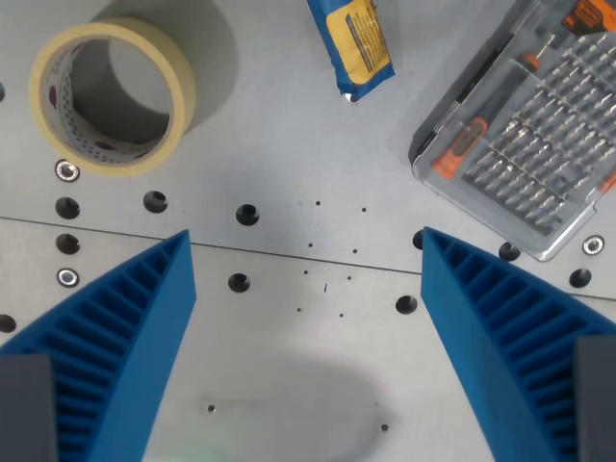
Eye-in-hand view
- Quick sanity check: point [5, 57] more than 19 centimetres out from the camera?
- yes
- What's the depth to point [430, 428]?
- Maybe 53.7 centimetres.
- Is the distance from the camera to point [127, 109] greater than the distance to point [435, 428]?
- no
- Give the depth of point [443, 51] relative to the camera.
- It's roughly 40.1 centimetres from the lens.
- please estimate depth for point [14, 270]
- I'd estimate 46.5 centimetres.
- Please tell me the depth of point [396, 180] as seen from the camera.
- Close to 43.9 centimetres.
